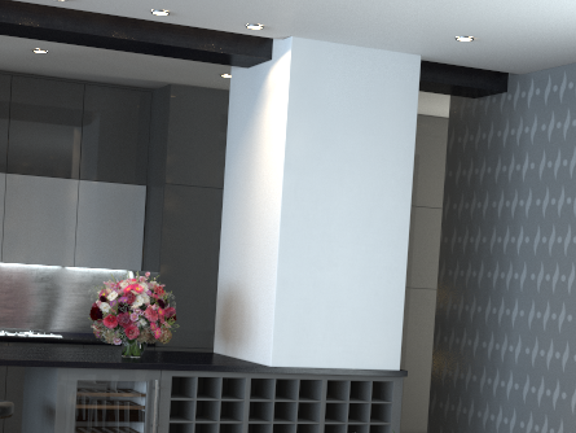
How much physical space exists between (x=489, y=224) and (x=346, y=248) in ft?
4.65

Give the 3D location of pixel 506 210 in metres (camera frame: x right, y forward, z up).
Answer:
(1.53, 8.16, 0.03)

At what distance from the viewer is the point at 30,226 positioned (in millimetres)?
9212

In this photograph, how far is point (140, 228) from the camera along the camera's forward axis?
9.61m

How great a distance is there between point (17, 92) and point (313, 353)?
354 cm

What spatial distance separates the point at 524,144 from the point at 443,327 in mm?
1566

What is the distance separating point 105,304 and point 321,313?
54.3 inches

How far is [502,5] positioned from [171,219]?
3.87 meters

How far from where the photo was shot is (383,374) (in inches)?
295

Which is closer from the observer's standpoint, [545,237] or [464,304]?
[545,237]

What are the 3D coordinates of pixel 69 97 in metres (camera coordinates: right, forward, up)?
(-1.79, 9.38, 0.96)

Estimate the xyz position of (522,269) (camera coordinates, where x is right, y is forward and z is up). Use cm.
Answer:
(159, 794, -36)

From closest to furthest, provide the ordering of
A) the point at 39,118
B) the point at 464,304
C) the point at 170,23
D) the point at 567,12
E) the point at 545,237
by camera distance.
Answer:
the point at 567,12 → the point at 170,23 → the point at 545,237 → the point at 464,304 → the point at 39,118

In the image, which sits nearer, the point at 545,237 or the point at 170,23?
the point at 170,23

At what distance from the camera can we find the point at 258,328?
7384 mm

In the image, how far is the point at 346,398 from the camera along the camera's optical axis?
7466 mm

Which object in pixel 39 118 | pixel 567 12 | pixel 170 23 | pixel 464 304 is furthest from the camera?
pixel 39 118

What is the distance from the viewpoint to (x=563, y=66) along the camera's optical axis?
25.4 feet

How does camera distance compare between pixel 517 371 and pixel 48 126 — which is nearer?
pixel 517 371

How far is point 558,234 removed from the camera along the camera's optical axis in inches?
300

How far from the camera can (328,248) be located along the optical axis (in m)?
7.35

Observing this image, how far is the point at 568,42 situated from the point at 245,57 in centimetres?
199

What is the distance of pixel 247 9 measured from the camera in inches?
260
